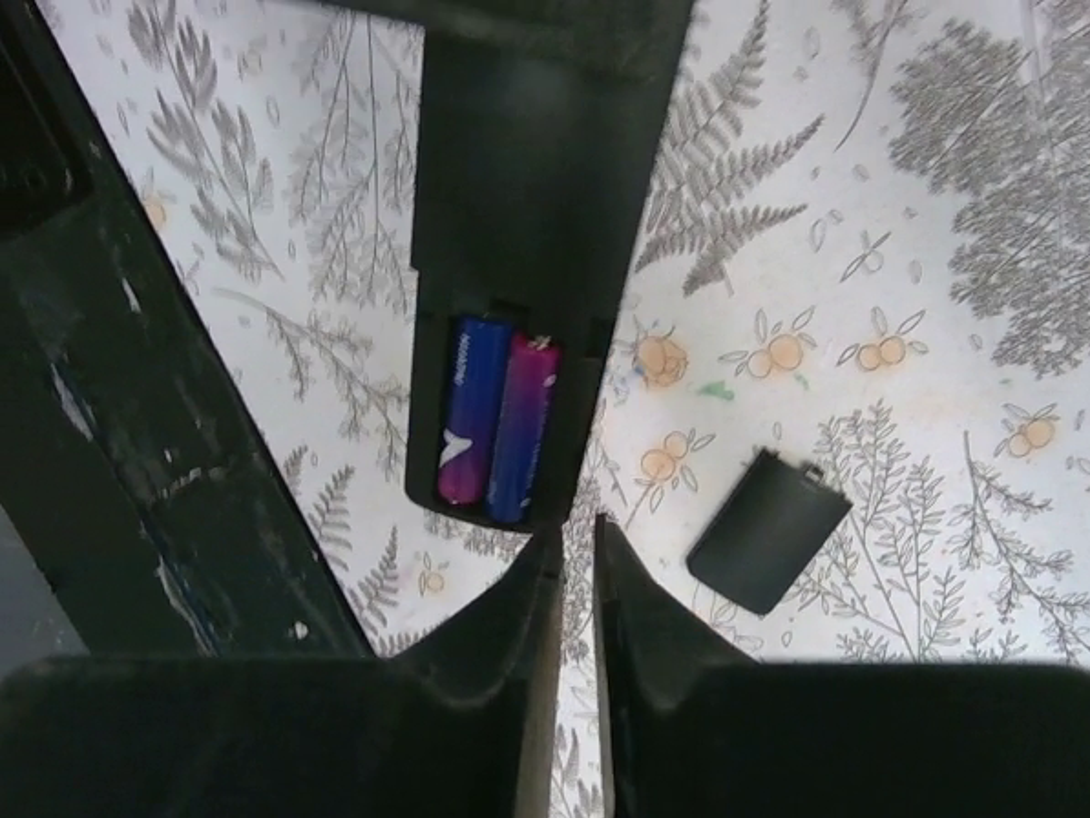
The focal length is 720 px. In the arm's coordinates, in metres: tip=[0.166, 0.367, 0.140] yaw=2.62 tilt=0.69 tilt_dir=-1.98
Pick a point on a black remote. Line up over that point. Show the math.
Black remote: at (532, 165)
Spot straight below the gripper: (612, 439)
Error right in the picture ≈ -0.004 m
Error up in the picture ≈ 0.068 m
Picture right, in the arm's axes = (cos(yaw), sin(yaw)) = (cos(2.62), sin(2.62)) = (-0.867, 0.498)
Picture up, in the arm's axes = (-sin(yaw), cos(yaw)) = (-0.498, -0.867)
Move = error right * picture right + error up * picture up = -0.004 * (-0.867, 0.498) + 0.068 * (-0.498, -0.867) = (-0.030, -0.061) m
Target = tip + move = (0.166, 0.367) + (-0.030, -0.061) = (0.136, 0.306) m
Distance to move = sqrt((-0.030)^2 + (-0.061)^2) = 0.068 m
Lined up already (within 0.02 m)? 0.068 >= 0.02, so no
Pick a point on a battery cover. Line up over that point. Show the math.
Battery cover: at (767, 530)
Spot straight below the gripper: (612, 439)
Error right in the picture ≈ 0.058 m
Error up in the picture ≈ -0.033 m
Picture right, in the arm's axes = (cos(yaw), sin(yaw)) = (cos(2.62), sin(2.62)) = (-0.867, 0.498)
Picture up, in the arm's axes = (-sin(yaw), cos(yaw)) = (-0.498, -0.867)
Move = error right * picture right + error up * picture up = 0.058 * (-0.867, 0.498) + (-0.033) * (-0.498, -0.867) = (-0.034, 0.057) m
Target = tip + move = (0.166, 0.367) + (-0.034, 0.057) = (0.132, 0.424) m
Distance to move = sqrt((-0.034)^2 + 0.057^2) = 0.066 m
Lined up already (within 0.02 m)? 0.066 >= 0.02, so no
